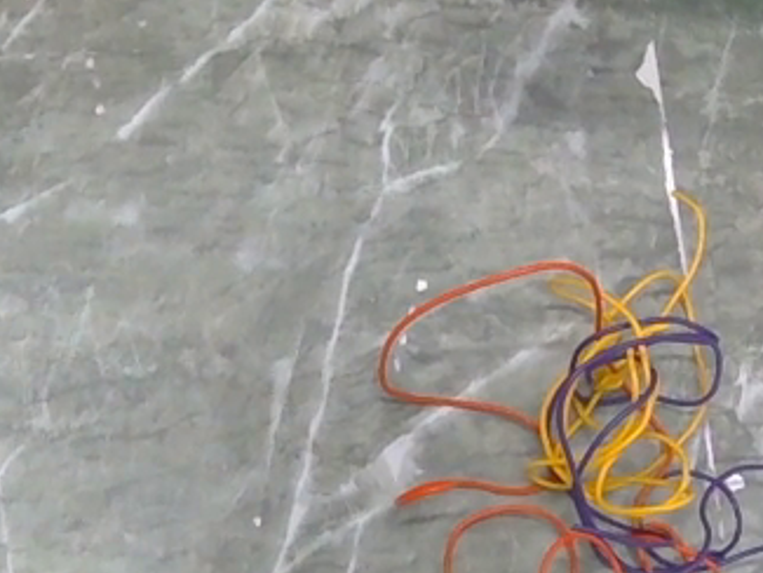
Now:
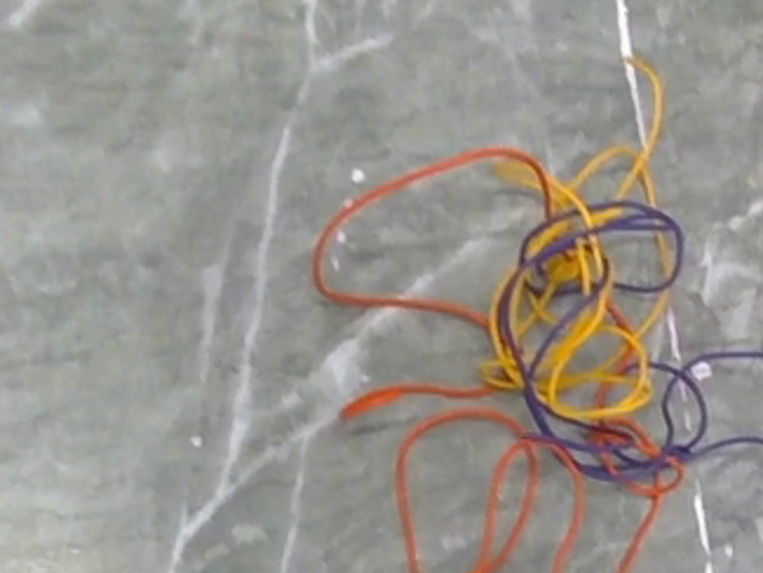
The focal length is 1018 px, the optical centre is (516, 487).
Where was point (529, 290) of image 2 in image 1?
[577, 397]
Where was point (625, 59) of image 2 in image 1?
[670, 194]
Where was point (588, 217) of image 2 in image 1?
[637, 328]
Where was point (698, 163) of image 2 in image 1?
[734, 291]
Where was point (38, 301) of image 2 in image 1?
[121, 382]
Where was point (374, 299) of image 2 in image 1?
[431, 398]
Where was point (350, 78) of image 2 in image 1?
[419, 199]
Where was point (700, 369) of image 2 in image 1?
[734, 481]
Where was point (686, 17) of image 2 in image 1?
[725, 161]
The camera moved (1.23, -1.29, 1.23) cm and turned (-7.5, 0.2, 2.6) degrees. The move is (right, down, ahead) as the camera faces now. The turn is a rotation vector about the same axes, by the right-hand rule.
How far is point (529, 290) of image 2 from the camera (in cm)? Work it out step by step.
Same point in image 1: (577, 397)
Lens distortion: small
Corrected for the turn = (577, 397) rotated by (7.5, -0.2, -2.6) degrees = (567, 258)
Shift in x = 567 - 529 = 38 px
Pixels from centre = 567 - 516 = 51 px
Depth = (focal length * move right - pixels from centre * move ahead) / shift = (1018 * 1.23 - 51 * 1.23) / 38 = (1252.14 - 62.73) / 38 = 1189.41 / 38 = 31.3 cm
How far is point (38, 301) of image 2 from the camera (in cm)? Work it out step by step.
Same point in image 1: (121, 382)
Lens distortion: small
Corrected for the turn = (121, 382) rotated by (7.5, -0.2, -2.6) degrees = (101, 263)
Shift in x = 101 - 38 = 63 px
Pixels from centre = 101 - 516 = -415 px
Depth = (focal length * move right - pixels from centre * move ahead) / shift = (1018 * 1.23 - (-415) * 1.23) / 63 = (1252.14 - (-510.45)) / 63 = 1762.59 / 63 = 28.0 cm
